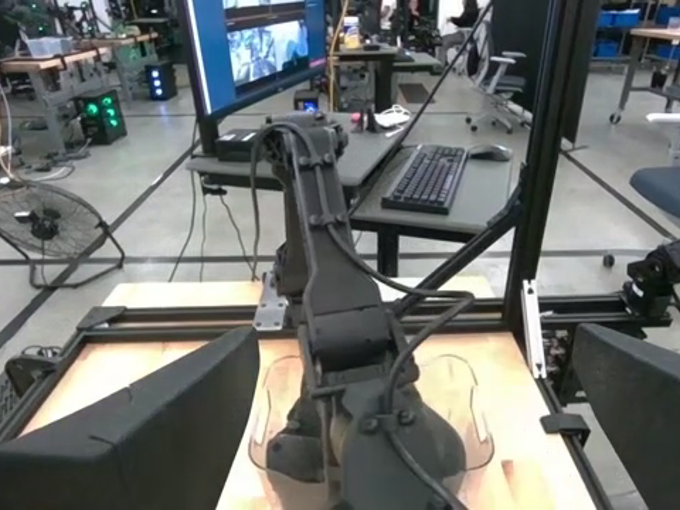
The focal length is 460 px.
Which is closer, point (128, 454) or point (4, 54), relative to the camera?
point (128, 454)

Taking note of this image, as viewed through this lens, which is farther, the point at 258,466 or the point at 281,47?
the point at 281,47

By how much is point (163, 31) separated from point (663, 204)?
6044 millimetres

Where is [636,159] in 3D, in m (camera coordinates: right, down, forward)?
(2.905, -0.936, 4.283)

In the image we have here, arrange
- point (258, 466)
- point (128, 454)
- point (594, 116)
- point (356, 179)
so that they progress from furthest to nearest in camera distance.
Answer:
point (594, 116)
point (356, 179)
point (258, 466)
point (128, 454)

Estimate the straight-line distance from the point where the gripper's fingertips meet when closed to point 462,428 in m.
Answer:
0.568

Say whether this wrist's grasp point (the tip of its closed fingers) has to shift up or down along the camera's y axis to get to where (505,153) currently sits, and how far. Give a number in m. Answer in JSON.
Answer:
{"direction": "up", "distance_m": 0.329}

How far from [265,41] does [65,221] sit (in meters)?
1.846

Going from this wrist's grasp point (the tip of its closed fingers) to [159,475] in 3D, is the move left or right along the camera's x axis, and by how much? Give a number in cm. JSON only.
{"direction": "left", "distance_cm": 4.4}

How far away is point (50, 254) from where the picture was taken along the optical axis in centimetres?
254.0

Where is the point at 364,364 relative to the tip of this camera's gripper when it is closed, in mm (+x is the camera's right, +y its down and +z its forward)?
(3, 69, 263)

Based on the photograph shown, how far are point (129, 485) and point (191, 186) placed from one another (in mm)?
3945

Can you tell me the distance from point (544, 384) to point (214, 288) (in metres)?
0.626

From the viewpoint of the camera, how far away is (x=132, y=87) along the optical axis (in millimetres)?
5895

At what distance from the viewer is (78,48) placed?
464.0 centimetres

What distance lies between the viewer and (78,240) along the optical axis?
2.566 metres

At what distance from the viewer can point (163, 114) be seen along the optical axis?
5709 mm

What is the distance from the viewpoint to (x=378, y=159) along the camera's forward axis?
1189mm

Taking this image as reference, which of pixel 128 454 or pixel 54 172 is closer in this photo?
pixel 128 454

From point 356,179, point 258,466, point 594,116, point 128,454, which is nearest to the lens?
point 128,454

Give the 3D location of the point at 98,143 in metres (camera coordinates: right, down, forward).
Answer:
(-2.500, -1.155, 4.919)

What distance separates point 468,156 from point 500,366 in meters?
0.842

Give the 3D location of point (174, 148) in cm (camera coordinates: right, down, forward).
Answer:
(-166.1, -108.2, 475.8)

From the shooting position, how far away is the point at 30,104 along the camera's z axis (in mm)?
4323

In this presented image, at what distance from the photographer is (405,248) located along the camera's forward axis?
2726mm

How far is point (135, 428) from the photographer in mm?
63

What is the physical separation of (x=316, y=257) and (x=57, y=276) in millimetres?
2714
